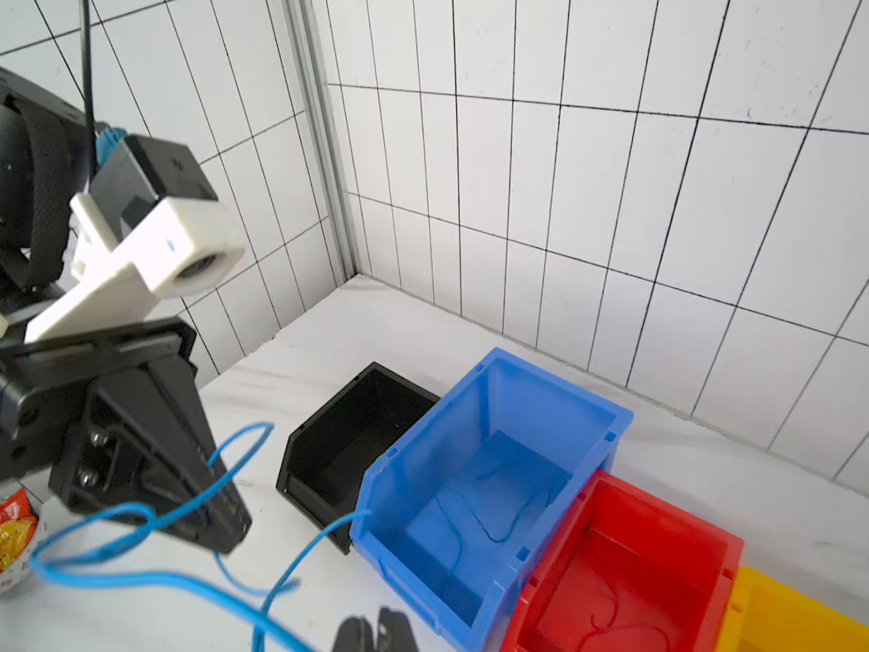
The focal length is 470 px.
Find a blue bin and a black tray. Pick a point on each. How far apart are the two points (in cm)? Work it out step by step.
Blue bin: at (479, 480), depth ~ 53.9 cm
Black tray: at (361, 421), depth ~ 60.6 cm
Gap in the image plane ~ 14.7 cm
Depth gap = 60.6 - 53.9 = 6.7 cm
Distance = sqrt(gap in the image plane**2 + depth gap**2) = sqrt(14.7**2 + 6.7**2) = 16.2 cm
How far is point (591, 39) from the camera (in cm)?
44.5
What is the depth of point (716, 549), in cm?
38.2
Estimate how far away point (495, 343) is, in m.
0.695
